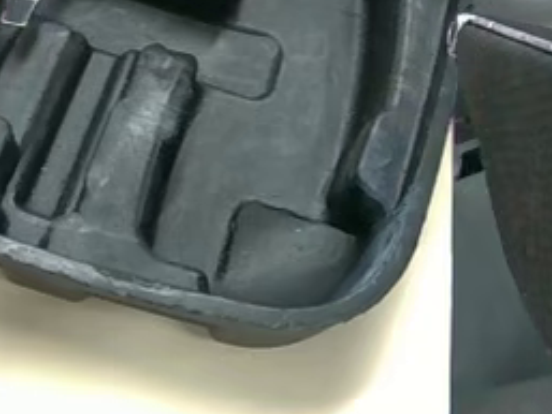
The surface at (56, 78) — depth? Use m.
0.189 meters

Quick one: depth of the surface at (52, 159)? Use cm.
18.6 centimeters

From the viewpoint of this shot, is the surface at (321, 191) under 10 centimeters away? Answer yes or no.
no

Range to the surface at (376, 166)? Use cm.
19.1 centimeters

